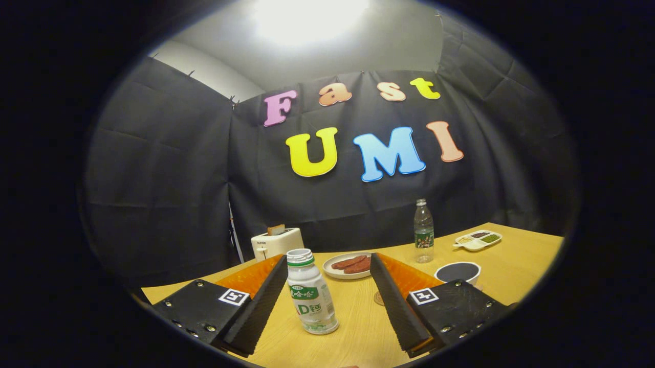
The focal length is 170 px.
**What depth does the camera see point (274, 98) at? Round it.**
around 40 inches

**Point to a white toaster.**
(277, 242)

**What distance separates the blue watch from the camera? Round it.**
blue watch not visible

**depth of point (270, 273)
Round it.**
around 4 inches

